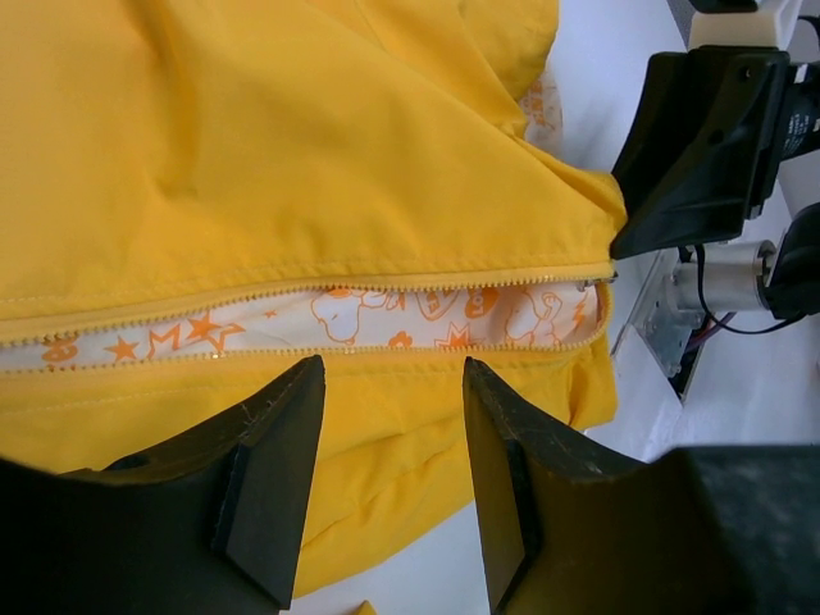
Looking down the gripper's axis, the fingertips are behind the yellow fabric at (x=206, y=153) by 4.5 in.
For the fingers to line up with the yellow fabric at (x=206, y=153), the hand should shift 3.3 in to the left.
